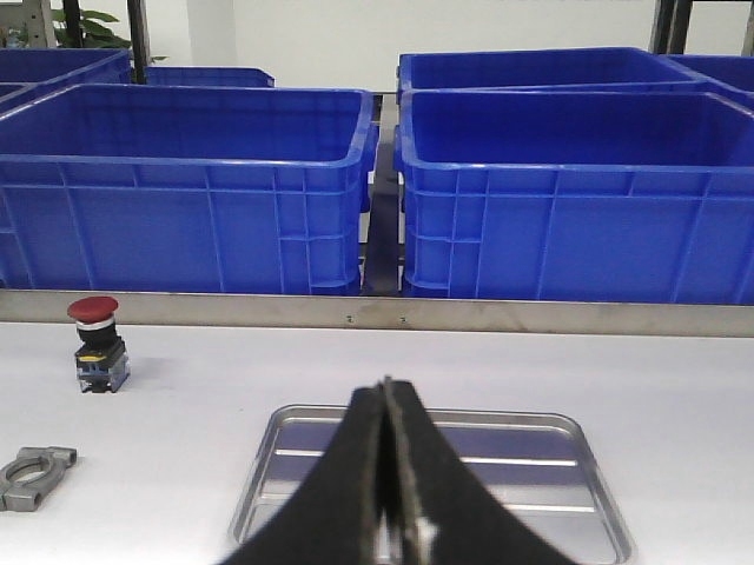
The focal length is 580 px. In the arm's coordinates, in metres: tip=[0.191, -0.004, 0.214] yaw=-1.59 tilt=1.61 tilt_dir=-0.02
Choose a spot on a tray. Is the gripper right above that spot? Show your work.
Tray: pixel (554, 430)
Going straight down, the gripper lands: below the picture
Error right in the picture ≈ 0.134 m
Error up in the picture ≈ 0.287 m
Picture right, in the arm's axes = (cos(yaw), sin(yaw)) = (cos(-1.59), sin(-1.59)) = (-0.019, -1.000)
Picture up, in the arm's axes = (-sin(yaw), cos(yaw)) = (1.000, -0.019)
Move = error right × picture right + error up × picture up = 0.134 × (-0.019, -1.000) + 0.287 × (1.000, -0.019) = (0.284, -0.139) m
New position = tip + move = (0.191, -0.004) + (0.284, -0.139) = (0.475, -0.143) m
Distance to move = √(0.284² + (-0.139)²) = 0.316 m
Lined up (within 0.02 m)? 0.316 ≥ 0.02, so no
